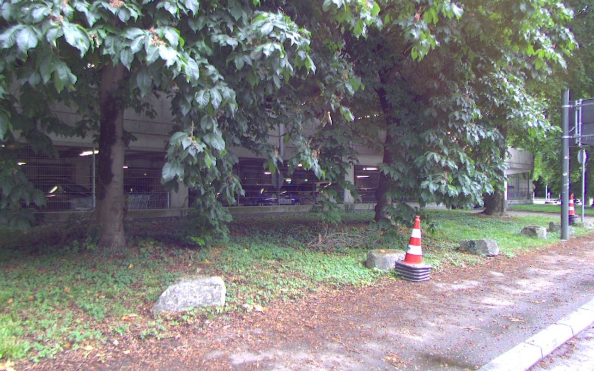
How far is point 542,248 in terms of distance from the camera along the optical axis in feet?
38.4

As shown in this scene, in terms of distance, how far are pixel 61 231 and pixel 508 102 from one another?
28.8 feet

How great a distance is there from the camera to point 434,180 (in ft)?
27.8

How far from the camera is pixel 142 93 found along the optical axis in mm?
3248

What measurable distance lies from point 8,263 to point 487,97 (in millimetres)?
8896

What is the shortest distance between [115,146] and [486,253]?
7.62 meters

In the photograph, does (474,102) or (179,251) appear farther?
(474,102)

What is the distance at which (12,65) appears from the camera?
10.6 ft

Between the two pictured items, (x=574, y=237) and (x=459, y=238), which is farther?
(x=574, y=237)

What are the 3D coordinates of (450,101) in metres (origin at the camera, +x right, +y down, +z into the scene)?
(2.71, -1.46, 8.68)

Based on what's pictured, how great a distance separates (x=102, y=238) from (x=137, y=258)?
2.71 feet

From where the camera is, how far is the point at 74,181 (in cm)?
1060

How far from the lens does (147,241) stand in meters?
7.22

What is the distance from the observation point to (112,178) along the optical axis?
22.2 ft

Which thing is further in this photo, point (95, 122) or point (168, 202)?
point (168, 202)

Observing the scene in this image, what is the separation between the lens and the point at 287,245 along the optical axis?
30.1 ft

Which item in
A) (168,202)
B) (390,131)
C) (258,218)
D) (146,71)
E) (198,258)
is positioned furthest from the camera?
(258,218)

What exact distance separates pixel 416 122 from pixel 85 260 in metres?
6.79

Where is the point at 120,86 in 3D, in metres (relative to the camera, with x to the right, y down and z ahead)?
(-2.68, -1.44, 6.68)

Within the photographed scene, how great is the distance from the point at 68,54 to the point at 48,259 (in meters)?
3.48

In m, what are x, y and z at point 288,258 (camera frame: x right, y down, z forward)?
(-0.16, 1.18, 7.78)

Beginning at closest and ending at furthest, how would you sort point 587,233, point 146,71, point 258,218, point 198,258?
point 146,71, point 198,258, point 258,218, point 587,233

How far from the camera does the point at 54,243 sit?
647 centimetres
